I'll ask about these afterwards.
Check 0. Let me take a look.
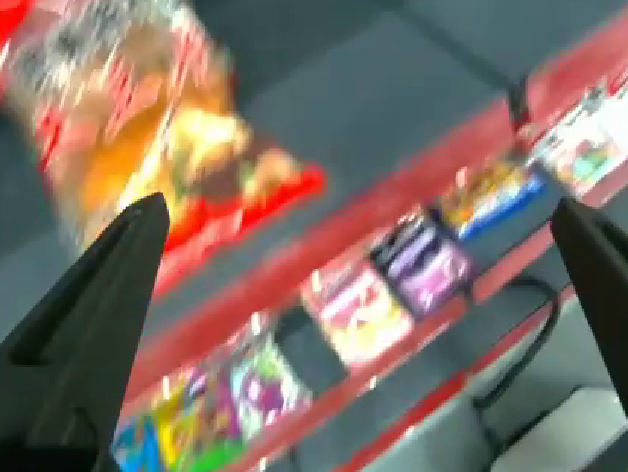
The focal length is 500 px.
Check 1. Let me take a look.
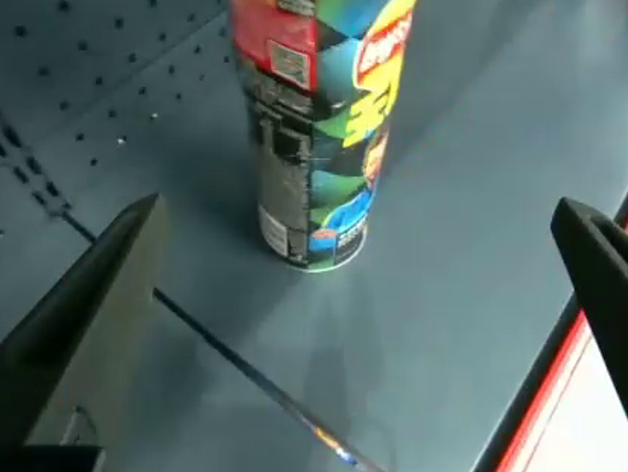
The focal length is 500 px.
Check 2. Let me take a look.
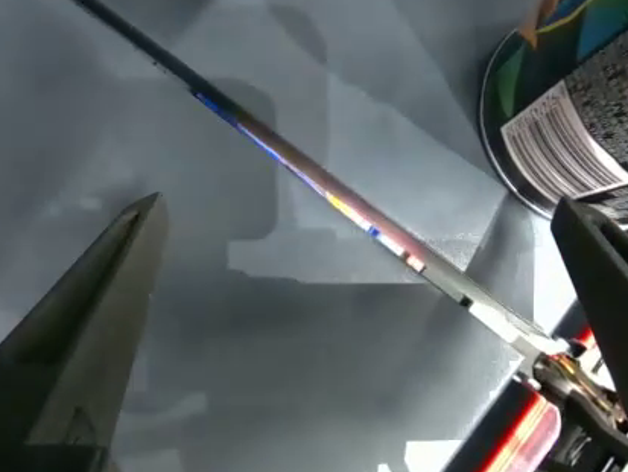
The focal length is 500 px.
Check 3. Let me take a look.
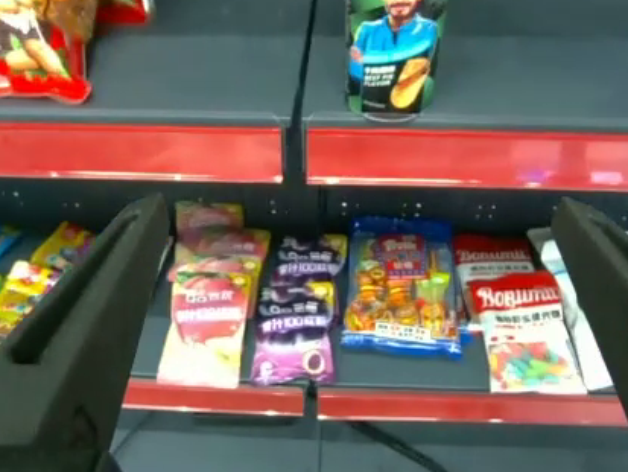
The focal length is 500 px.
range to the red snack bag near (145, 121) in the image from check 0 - 13.2 in.
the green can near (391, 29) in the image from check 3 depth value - 12.2 in.
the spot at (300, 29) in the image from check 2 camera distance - 6.1 in.
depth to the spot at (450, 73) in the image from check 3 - 15.8 in.
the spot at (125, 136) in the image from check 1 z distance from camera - 13.8 in.
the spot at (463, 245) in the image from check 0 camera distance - 30.3 in.
